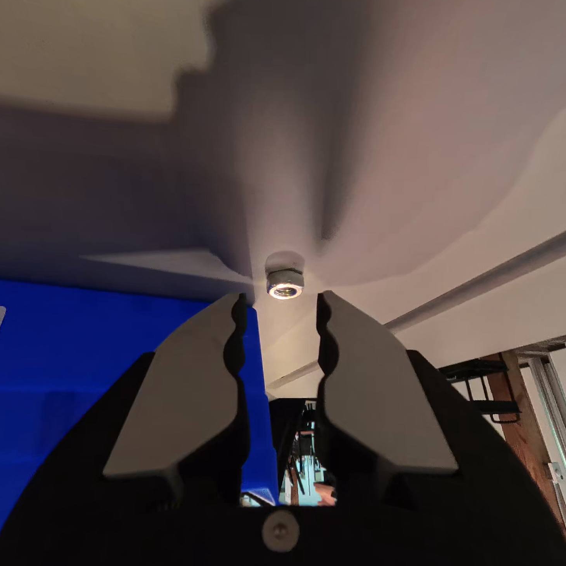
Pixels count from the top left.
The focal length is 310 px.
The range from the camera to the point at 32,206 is 0.106 metres.
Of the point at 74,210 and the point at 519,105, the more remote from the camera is the point at 74,210.
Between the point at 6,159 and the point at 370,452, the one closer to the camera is the point at 370,452.
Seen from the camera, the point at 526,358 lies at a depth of 3.808 metres.
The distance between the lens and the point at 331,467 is 0.073 metres.
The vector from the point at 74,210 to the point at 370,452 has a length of 0.116 metres.
